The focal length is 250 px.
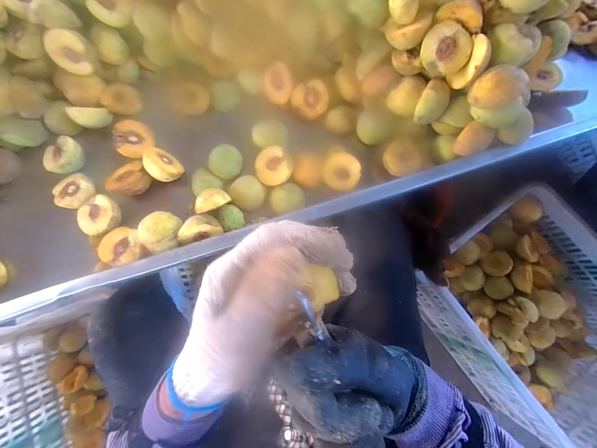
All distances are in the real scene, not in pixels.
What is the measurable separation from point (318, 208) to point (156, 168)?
253 millimetres

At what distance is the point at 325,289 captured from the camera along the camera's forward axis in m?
0.168

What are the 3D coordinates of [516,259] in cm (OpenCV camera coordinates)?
(47.7, 7.8, 55.9)

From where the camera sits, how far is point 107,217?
390 mm

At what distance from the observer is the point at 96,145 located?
1.573ft

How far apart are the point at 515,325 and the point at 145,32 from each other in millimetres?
903

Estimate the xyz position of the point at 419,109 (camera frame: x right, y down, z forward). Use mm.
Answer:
(181, -172, 383)

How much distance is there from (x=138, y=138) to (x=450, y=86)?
0.503 meters

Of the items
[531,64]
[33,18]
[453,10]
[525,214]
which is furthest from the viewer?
[525,214]

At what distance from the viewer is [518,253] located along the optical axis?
1.850 feet

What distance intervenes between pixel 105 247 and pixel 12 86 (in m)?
0.302

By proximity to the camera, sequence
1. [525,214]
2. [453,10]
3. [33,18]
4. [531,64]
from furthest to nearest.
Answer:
[525,214]
[531,64]
[33,18]
[453,10]

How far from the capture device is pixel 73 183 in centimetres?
40.8

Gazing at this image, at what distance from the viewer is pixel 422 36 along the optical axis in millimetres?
342

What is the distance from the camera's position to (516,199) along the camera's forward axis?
54.6cm

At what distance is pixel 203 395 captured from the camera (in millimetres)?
159

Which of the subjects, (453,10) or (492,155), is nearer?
(453,10)

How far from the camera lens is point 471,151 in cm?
39.2

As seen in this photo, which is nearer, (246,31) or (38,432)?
(246,31)

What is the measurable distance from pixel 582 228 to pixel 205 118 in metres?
0.805

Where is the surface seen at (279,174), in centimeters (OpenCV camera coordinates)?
(-3.0, -7.8, 40.2)

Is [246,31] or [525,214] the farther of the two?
[525,214]

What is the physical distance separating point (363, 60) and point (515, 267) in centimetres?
54.0
